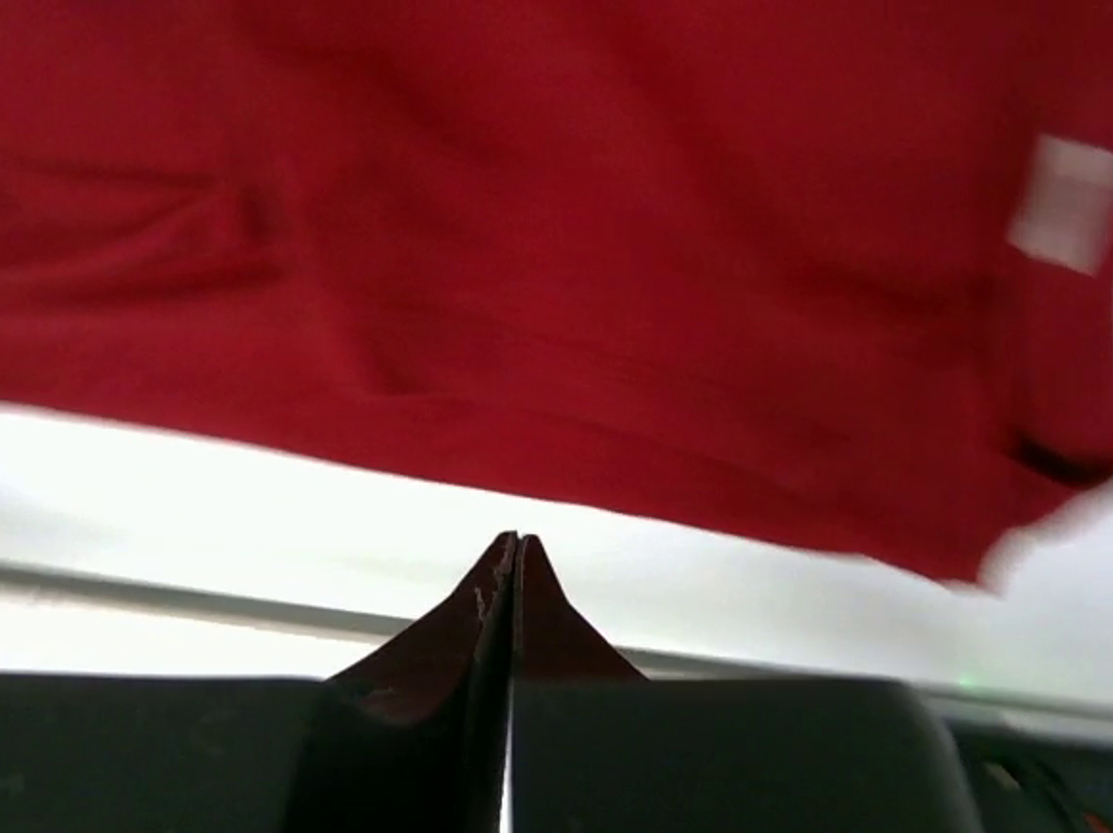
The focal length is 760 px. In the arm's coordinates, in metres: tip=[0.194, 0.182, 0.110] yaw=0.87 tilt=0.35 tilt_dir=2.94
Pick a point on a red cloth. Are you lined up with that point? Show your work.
Red cloth: at (638, 257)
Spot straight below the gripper: (585, 353)
Error right in the picture ≈ 0.014 m
Error up in the picture ≈ 0.030 m
Picture right, in the arm's axes = (cos(yaw), sin(yaw)) = (cos(0.87), sin(0.87)) = (0.645, 0.764)
Picture up, in the arm's axes = (-sin(yaw), cos(yaw)) = (-0.764, 0.645)
Move = error right · picture right + error up · picture up = 0.014 · (0.645, 0.764) + 0.030 · (-0.764, 0.645) = (-0.014, 0.030) m
Goal = tip + move = (0.194, 0.182) + (-0.014, 0.030) = (0.180, 0.212) m
Length of the move = √((-0.014)² + 0.030²) = 0.033 m
Lined up (within 0.02 m)? 0.033 ≥ 0.02, so no
